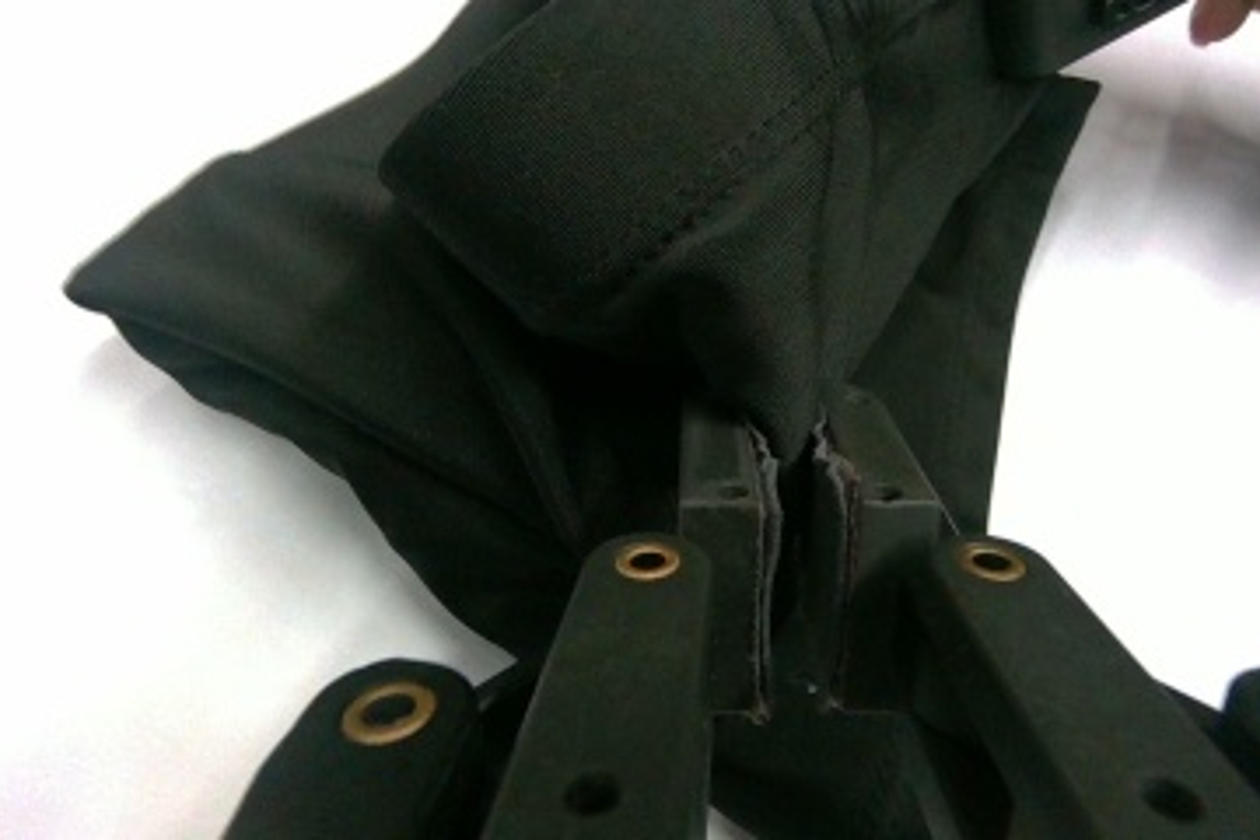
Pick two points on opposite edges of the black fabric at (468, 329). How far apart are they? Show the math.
Actual size ≈ 17.8 cm
Endpoints: (124, 329), (1009, 329)
Size in the image = 1009 - 124 = 885 px
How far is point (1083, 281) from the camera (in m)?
0.202
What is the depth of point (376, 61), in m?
0.191
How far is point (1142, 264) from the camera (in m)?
0.211
